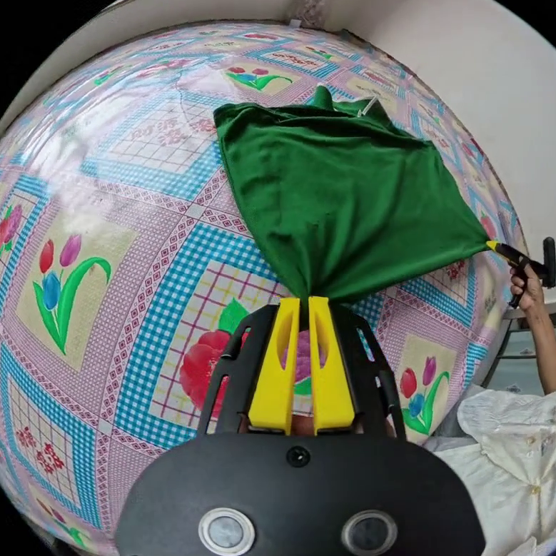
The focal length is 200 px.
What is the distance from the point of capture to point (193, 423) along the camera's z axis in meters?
0.214

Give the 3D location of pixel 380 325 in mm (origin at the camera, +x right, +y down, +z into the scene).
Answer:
(182, 83, 319)

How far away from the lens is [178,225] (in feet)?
0.944

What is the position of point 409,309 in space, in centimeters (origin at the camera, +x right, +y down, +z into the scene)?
(26.3, 5.8, 34.4)

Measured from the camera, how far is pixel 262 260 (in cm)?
29.5

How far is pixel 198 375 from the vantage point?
236 mm

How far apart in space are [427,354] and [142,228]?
0.591 metres

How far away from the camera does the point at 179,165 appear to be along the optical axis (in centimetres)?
31.9

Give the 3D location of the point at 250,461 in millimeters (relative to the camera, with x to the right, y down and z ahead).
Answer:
(-9, 49, 40)

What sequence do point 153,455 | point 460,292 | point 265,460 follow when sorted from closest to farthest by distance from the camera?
point 265,460 < point 153,455 < point 460,292

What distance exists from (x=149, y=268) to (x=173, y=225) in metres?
0.075

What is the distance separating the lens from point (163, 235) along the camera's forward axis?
27.8 centimetres

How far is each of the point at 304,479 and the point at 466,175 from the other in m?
1.226

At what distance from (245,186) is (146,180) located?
0.186 m

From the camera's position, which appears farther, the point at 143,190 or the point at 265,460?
the point at 143,190

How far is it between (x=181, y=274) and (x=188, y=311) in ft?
0.174

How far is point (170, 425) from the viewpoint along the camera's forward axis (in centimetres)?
20.7

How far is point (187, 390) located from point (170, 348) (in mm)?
60

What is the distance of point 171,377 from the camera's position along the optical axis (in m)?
0.227

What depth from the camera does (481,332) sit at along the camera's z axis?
16.06 inches

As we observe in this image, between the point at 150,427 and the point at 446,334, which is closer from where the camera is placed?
the point at 150,427

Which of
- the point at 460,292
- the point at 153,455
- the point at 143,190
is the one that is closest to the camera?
the point at 153,455

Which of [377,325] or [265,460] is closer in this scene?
[265,460]
